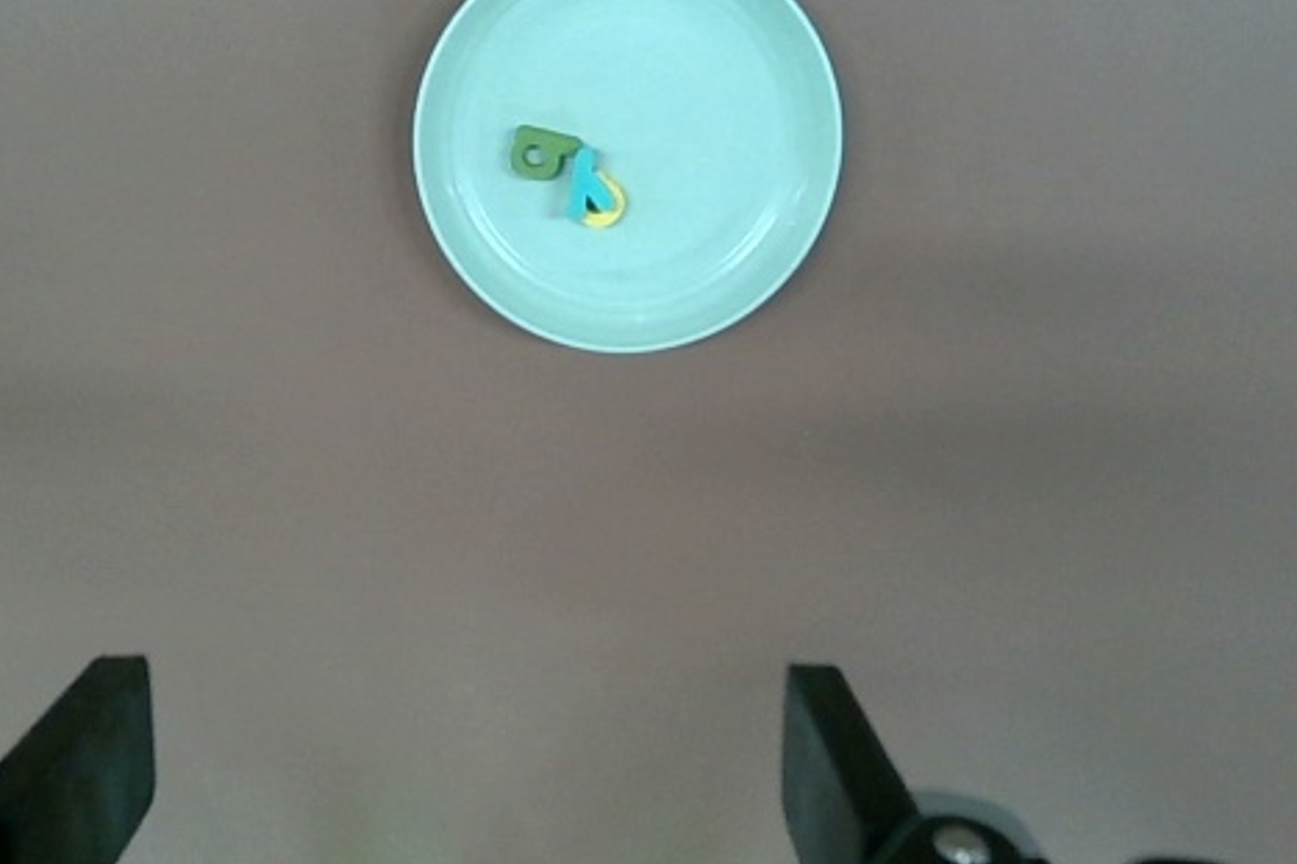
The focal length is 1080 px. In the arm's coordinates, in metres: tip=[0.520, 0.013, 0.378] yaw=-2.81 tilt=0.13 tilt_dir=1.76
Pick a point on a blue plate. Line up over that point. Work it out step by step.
Blue plate: at (648, 43)
Spot straight below the gripper: (533, 227)
Error right in the picture ≈ 0.056 m
Error up in the picture ≈ 0.088 m
Picture right, in the arm's axes = (cos(yaw), sin(yaw)) = (cos(-2.81), sin(-2.81)) = (-0.946, -0.326)
Picture up, in the arm's axes = (-sin(yaw), cos(yaw)) = (0.326, -0.946)
Move = error right × picture right + error up × picture up = 0.056 × (-0.946, -0.326) + 0.088 × (0.326, -0.946) = (-0.024, -0.102) m
Goal = tip + move = (0.520, 0.013) + (-0.024, -0.102) = (0.496, -0.089) m
Distance to move = √((-0.024)² + (-0.102)²) = 0.105 m
Lined up already (within 0.02 m)? 0.105 ≥ 0.02, so no
